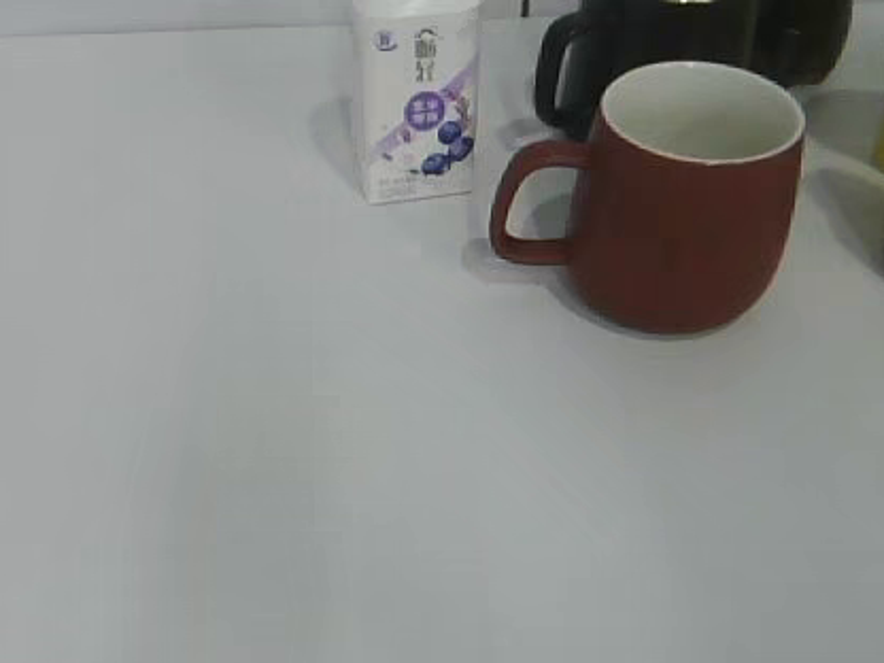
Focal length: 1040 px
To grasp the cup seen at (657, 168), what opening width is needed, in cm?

10.9 cm

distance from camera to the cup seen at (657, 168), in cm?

38.5 cm

